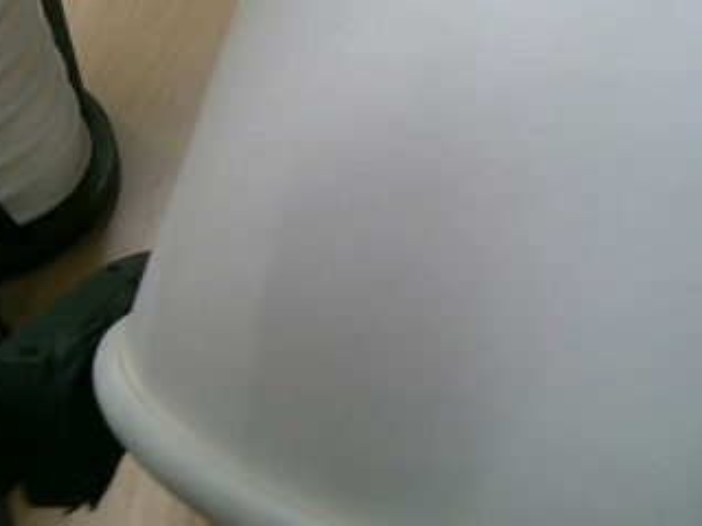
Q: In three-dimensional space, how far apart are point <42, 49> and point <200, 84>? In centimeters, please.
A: About 9.6 cm
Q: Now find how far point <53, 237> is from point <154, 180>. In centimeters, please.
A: About 4.8 cm
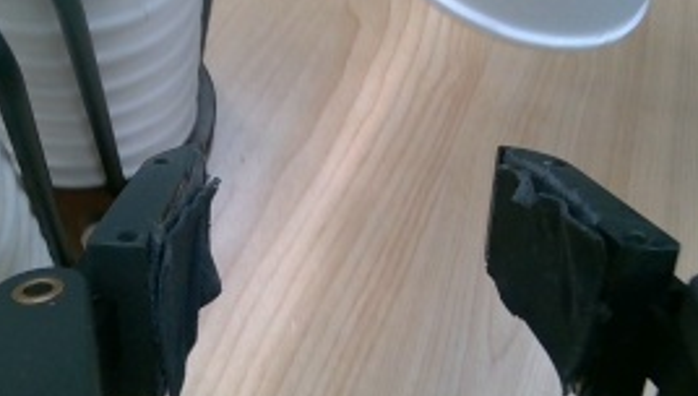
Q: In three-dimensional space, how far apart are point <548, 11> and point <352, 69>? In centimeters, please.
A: About 14.7 cm
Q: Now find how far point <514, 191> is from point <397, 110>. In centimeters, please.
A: About 19.1 cm
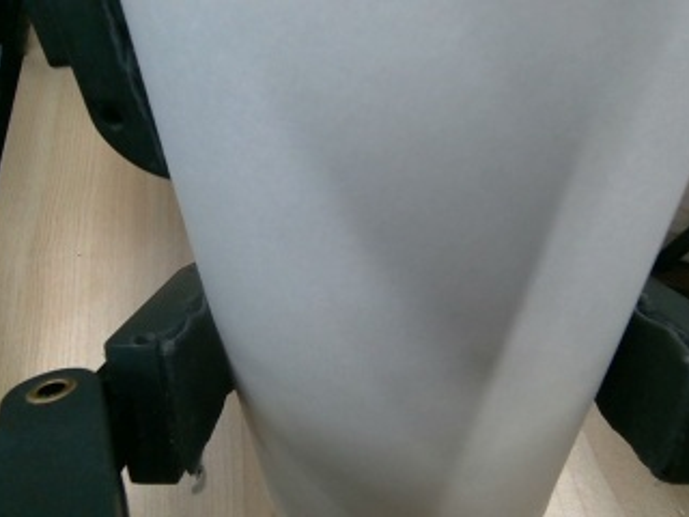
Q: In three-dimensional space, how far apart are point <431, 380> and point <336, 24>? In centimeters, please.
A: About 4.1 cm
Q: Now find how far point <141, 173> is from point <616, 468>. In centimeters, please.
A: About 24.3 cm
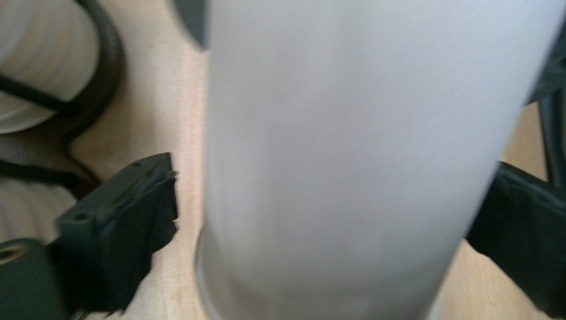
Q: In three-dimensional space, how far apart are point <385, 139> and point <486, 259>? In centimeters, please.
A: About 18.7 cm
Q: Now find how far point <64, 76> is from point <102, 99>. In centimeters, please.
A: About 2.2 cm
